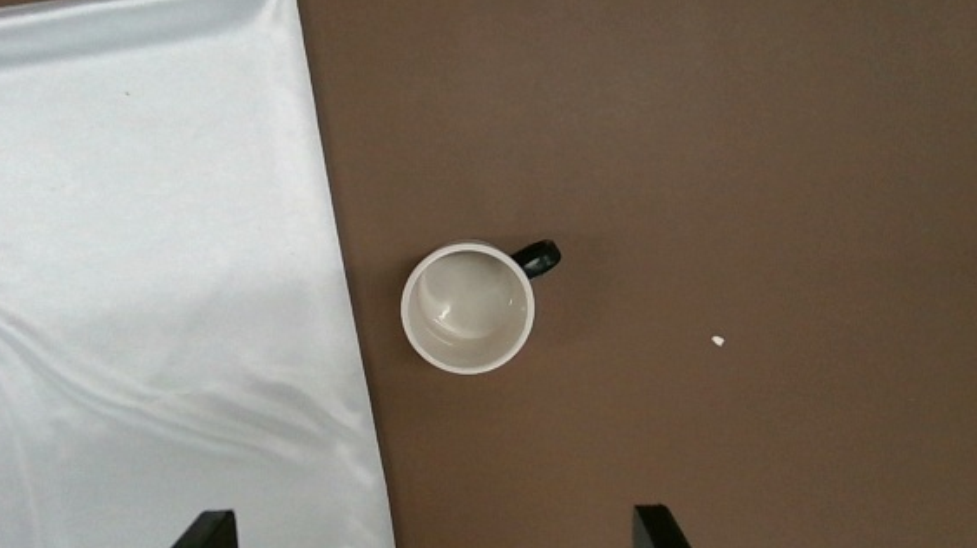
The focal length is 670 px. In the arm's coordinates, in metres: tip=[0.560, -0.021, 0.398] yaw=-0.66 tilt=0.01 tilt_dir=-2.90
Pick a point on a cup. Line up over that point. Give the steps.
Cup: pixel (467, 304)
Going straight down, the gripper lands at: (468, 283)
Gap right in the picture: about -0.001 m
Gap up in the picture: about -0.018 m
Picture right, in the arm's axes = (cos(yaw), sin(yaw)) = (cos(-0.66), sin(-0.66)) = (0.790, -0.613)
Picture up, in the arm's axes = (-sin(yaw), cos(yaw)) = (0.613, 0.790)
Move = gap right * picture right + gap up * picture up = -0.001 * (0.790, -0.613) + (-0.018) * (0.613, 0.790) = (-0.012, -0.014) m
New position = tip + move = (0.560, -0.021) + (-0.012, -0.014) = (0.548, -0.035) m
Length of the move = sqrt((-0.012)^2 + (-0.014)^2) = 0.018 m
Lined up before the move (within 0.02 m)? 0.018 < 0.02, so yes
